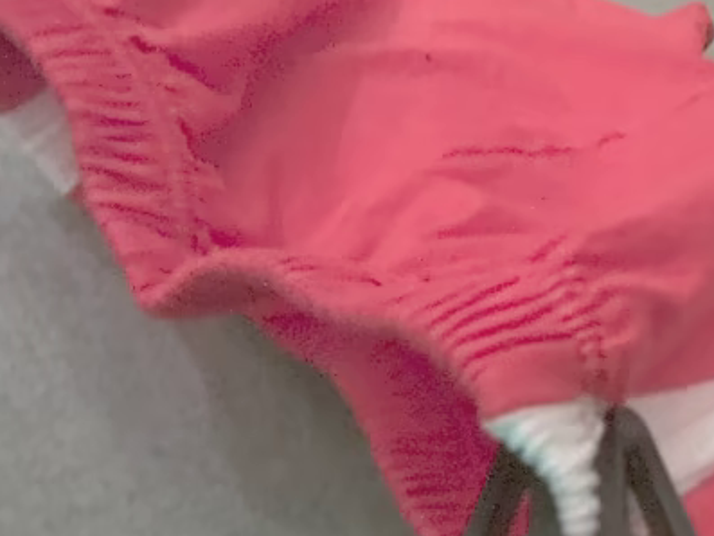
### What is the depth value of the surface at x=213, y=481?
6.3 in.

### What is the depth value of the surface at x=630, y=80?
10.7 in.

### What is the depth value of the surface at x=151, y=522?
6.0 in.

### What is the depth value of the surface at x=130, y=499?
6.1 in.

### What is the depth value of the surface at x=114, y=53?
7.0 in.

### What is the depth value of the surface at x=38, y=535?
5.9 in.

